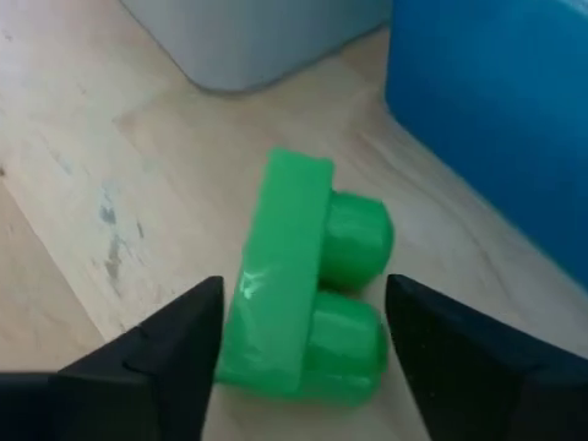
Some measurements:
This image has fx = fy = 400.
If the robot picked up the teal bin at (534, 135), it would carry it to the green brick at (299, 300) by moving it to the left in the frame.
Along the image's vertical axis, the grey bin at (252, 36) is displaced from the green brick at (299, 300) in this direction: up.
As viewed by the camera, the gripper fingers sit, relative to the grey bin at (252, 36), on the right.
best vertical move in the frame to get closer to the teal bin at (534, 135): up
